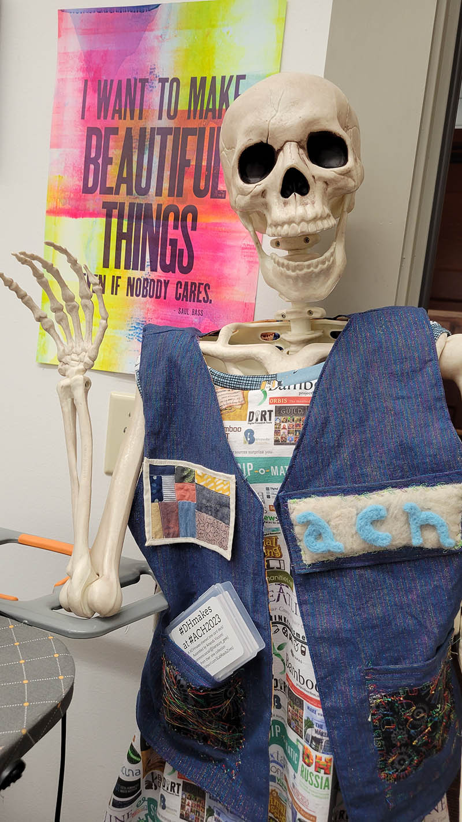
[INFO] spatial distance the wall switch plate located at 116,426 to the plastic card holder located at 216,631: 36cm
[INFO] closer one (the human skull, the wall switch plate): the human skull
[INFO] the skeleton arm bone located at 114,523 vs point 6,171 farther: point 6,171
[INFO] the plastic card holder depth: 88cm
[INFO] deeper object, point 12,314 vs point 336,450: point 12,314
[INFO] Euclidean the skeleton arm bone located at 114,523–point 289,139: 39cm
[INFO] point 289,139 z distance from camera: 86cm
